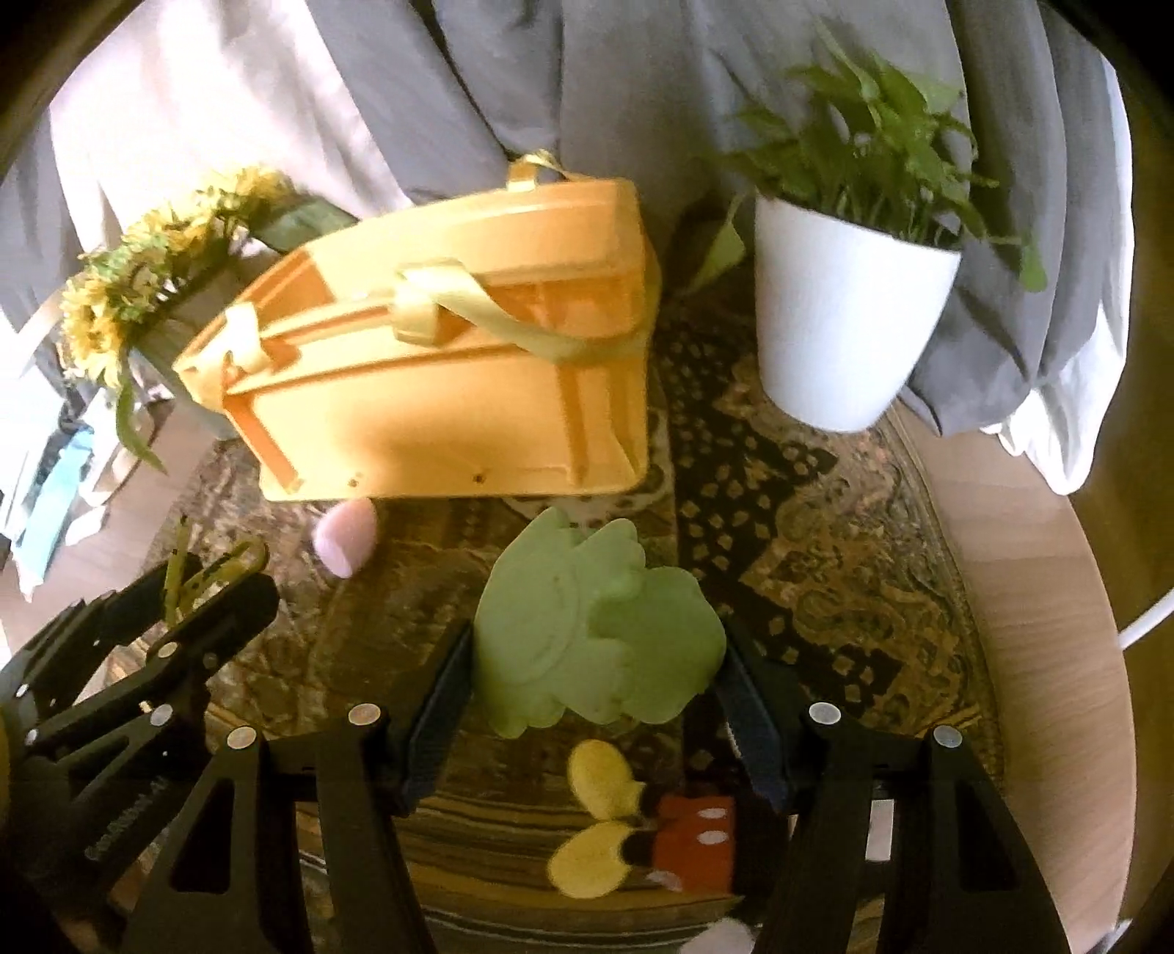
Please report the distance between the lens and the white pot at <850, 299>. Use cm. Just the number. 20.4
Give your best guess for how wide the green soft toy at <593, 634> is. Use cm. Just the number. 5.6
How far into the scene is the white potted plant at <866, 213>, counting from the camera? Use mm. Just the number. 196
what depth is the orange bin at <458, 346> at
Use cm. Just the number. 18.3
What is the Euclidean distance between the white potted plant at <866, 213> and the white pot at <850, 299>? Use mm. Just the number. 68
